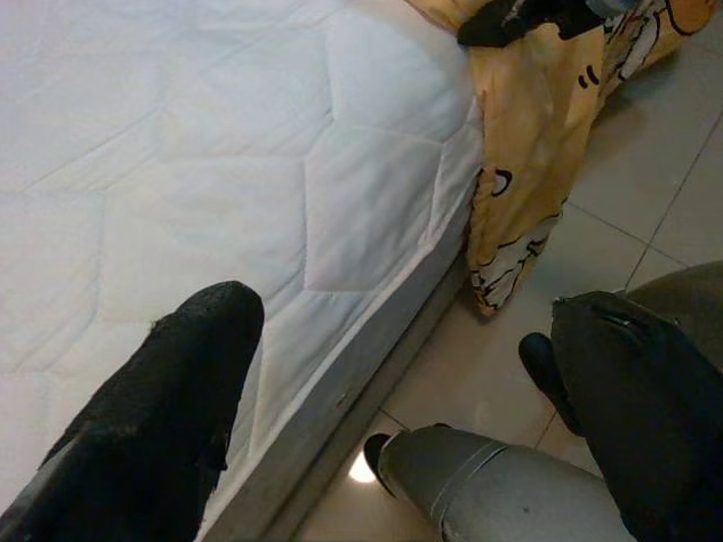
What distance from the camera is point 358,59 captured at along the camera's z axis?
0.343 meters

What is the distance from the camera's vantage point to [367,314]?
1.159ft

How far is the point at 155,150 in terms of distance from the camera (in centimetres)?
31.4

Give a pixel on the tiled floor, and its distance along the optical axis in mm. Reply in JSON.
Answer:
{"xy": [635, 170], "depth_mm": 958}

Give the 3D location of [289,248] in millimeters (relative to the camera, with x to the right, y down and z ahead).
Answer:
(-47, -15, 310)

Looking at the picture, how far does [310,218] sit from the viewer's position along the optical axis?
1.039 ft

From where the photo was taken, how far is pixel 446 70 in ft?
1.203

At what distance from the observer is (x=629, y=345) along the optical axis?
2.96 inches

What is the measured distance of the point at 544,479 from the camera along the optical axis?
0.254 meters

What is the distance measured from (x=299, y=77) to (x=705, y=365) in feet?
1.054

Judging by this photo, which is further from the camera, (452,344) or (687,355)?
(452,344)

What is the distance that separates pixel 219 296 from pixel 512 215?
463 millimetres

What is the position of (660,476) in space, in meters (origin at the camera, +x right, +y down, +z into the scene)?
(0.043, 0.029, 0.066)

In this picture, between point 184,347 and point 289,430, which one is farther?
point 289,430

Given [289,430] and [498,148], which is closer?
[289,430]

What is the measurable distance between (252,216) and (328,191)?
5.4 centimetres

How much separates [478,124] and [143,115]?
255mm

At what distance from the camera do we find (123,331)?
0.277 meters
